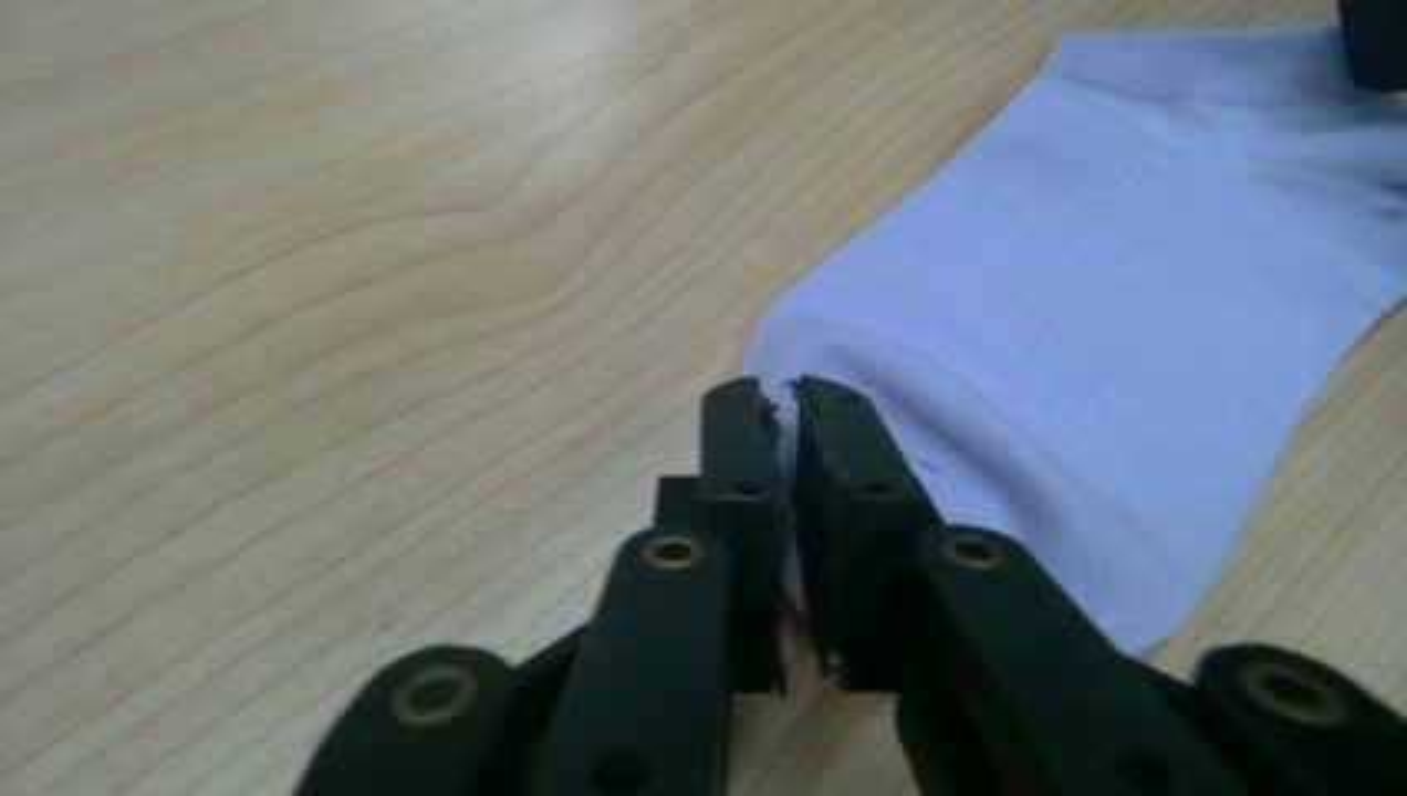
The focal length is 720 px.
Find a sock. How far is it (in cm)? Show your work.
Position in the image: (1093, 316)
Edge pixels: (958, 157), (1311, 393)
Size in pixels = sqrt((1311 - 958)^2 + (393 - 157)^2) = 425 px
Physical size: about 8.0 cm
Depth = focal length * physical size / size in pixels = 720 * 8.0 / 425 = 13.6 cm
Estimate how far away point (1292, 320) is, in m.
0.14
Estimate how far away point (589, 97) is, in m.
0.16
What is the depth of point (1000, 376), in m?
0.13
